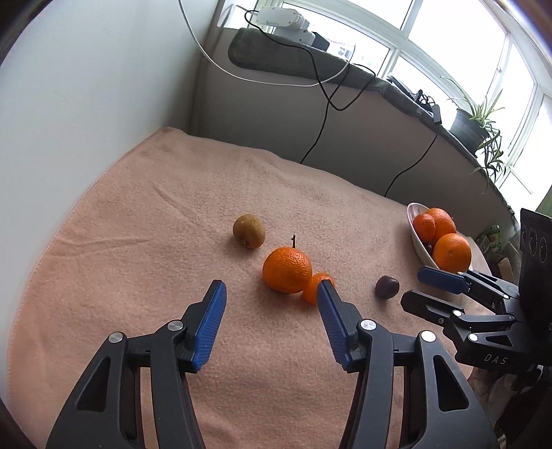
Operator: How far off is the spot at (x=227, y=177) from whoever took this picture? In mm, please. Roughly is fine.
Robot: 237
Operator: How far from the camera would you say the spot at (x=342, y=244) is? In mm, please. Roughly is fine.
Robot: 221
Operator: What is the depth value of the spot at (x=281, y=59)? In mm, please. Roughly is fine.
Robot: 303
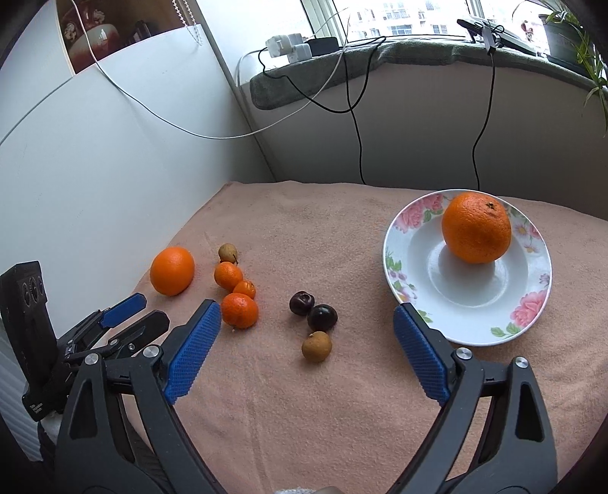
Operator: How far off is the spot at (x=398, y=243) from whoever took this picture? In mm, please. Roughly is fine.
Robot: 216
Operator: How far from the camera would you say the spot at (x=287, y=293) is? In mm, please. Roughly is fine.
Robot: 251
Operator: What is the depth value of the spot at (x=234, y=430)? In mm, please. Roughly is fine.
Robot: 153
